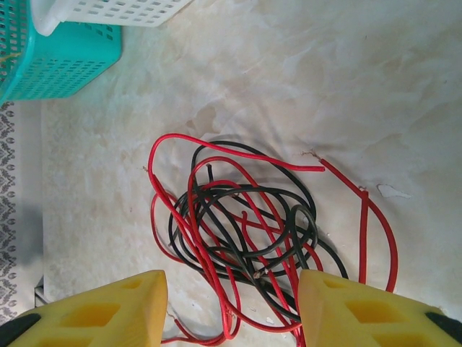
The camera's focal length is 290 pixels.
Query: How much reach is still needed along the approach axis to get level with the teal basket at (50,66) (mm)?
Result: About 274 millimeters, forward only.
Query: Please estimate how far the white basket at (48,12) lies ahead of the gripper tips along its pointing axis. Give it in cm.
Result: About 17.9 centimeters, forward only.
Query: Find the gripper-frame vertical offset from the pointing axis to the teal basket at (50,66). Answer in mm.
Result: Move 46 millimeters up.
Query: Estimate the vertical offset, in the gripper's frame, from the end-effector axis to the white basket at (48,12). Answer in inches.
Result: Shift 3.6 inches up.
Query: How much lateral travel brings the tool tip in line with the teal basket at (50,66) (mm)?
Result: Something like 205 millimeters to the left.
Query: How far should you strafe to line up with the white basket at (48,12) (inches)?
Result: About 5.5 inches to the left, I think.
